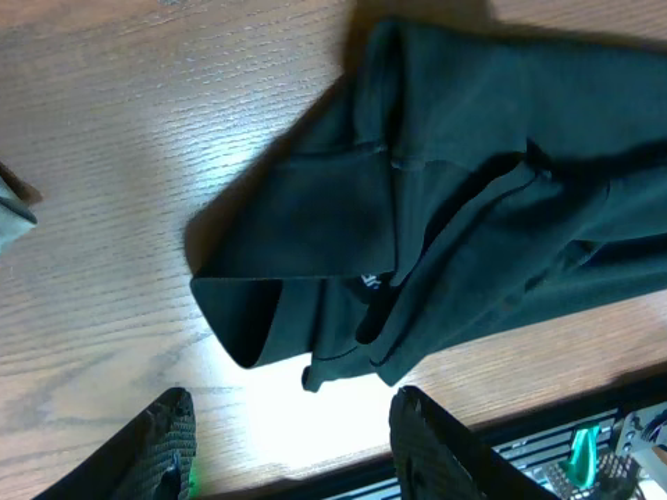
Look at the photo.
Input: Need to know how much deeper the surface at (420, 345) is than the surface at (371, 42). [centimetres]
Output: 4 cm
